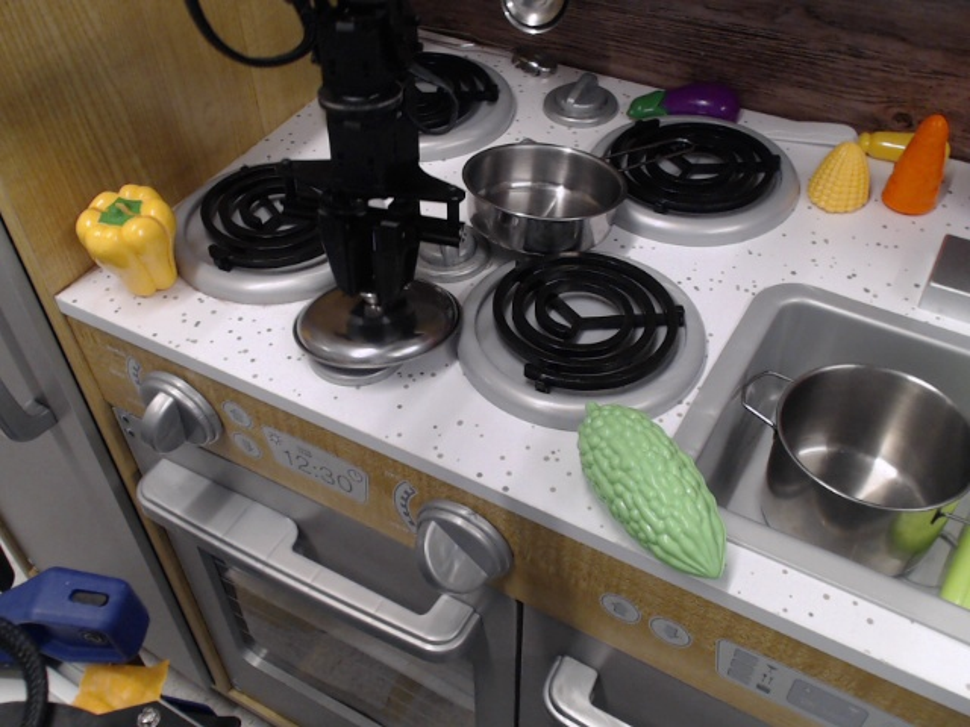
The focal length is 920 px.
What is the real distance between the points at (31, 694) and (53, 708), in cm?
0.9
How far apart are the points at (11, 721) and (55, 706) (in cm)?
1.1
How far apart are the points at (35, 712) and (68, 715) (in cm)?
1.0
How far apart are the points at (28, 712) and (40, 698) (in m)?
0.004
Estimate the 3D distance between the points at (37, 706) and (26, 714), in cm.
0.3
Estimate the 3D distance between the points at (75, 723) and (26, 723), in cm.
1.3
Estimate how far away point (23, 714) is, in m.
0.26
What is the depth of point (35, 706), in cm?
25.6
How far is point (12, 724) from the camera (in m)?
0.25
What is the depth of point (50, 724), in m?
0.25
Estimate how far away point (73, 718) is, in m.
0.25
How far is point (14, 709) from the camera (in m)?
0.26
